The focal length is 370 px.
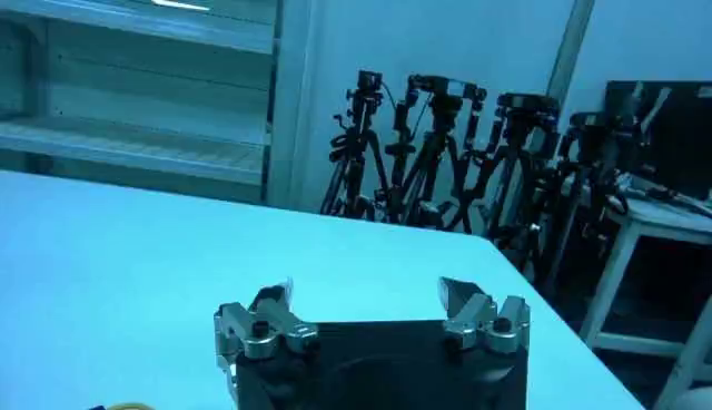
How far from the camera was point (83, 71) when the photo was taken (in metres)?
1.11

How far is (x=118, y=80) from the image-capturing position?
1122mm

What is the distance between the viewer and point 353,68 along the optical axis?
49.53 inches
